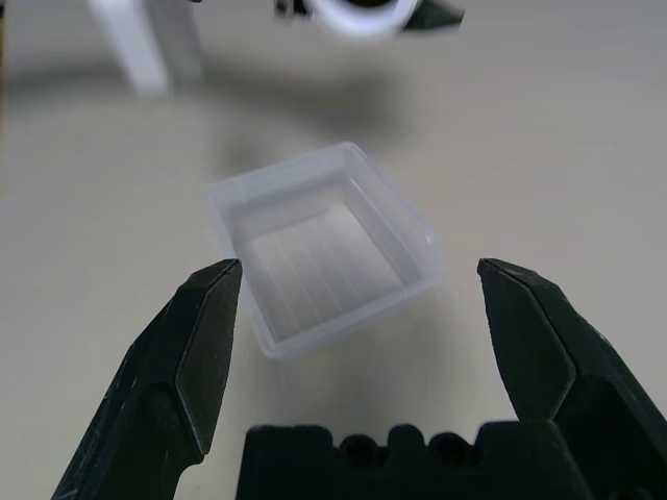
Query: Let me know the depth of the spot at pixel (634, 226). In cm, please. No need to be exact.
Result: 26cm
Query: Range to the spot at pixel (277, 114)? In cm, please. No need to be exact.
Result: 36cm
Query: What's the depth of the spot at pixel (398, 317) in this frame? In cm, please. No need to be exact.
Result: 22cm
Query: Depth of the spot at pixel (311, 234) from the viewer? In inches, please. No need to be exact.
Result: 10in
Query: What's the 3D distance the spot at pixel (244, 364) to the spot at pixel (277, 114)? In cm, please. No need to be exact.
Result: 24cm
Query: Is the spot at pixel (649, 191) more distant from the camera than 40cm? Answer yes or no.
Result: no
